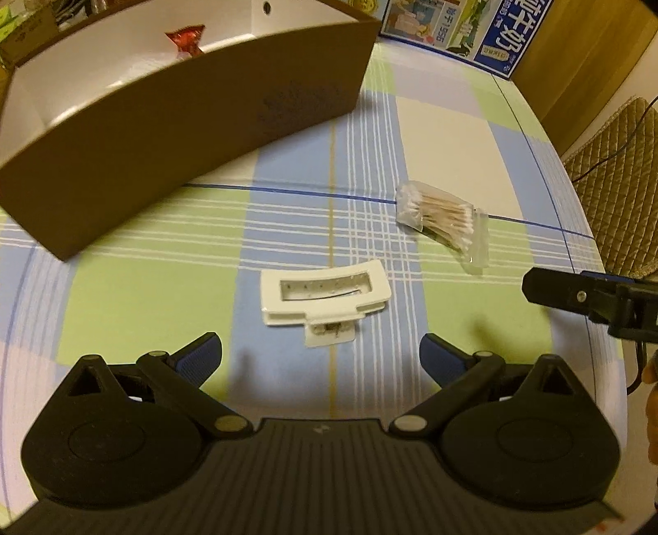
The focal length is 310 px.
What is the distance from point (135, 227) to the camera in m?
0.23

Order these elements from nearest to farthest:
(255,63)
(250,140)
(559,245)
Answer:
1. (255,63)
2. (250,140)
3. (559,245)

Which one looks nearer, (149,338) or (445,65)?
(149,338)

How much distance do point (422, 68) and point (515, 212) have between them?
276mm

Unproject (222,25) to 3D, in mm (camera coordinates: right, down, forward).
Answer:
(-143, -341, 328)

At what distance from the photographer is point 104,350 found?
0.18 metres

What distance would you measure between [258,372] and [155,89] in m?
0.20

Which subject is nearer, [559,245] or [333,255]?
[333,255]

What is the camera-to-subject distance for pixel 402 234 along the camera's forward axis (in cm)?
25.9

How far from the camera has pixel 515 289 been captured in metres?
0.25

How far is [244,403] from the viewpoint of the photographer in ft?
0.60

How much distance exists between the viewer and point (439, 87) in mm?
378

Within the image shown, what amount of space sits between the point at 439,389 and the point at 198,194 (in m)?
0.25

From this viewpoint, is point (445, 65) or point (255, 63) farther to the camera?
point (445, 65)

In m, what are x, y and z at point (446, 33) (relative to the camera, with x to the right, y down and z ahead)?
(0.220, -0.400, 0.395)

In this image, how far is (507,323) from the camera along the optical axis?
0.776 feet

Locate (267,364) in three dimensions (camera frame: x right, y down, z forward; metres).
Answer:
(-0.037, 0.069, 0.198)

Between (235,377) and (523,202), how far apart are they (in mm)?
352

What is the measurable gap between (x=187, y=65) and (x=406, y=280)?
8.86 inches

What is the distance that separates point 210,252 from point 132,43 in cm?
31.8

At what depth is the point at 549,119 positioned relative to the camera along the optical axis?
2.071ft

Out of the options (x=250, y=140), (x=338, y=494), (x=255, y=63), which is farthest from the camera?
(x=250, y=140)

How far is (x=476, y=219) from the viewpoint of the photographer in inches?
10.50
